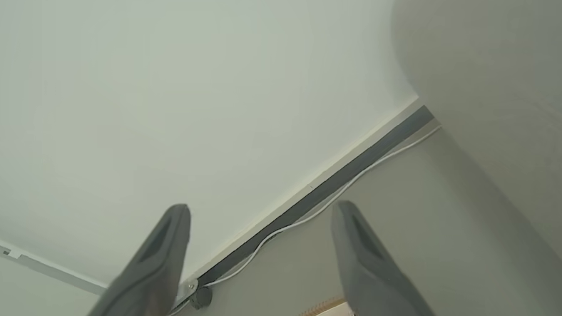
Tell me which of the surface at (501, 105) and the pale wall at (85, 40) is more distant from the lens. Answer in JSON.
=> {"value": "pale wall at (85, 40)"}
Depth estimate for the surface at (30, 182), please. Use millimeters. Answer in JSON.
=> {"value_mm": 714}
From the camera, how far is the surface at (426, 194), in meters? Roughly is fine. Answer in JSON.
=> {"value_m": 0.66}
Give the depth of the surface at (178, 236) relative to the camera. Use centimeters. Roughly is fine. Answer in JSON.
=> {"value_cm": 9}
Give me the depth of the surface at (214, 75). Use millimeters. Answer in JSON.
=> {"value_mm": 635}
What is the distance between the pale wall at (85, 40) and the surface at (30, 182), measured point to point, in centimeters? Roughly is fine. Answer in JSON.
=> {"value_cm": 37}
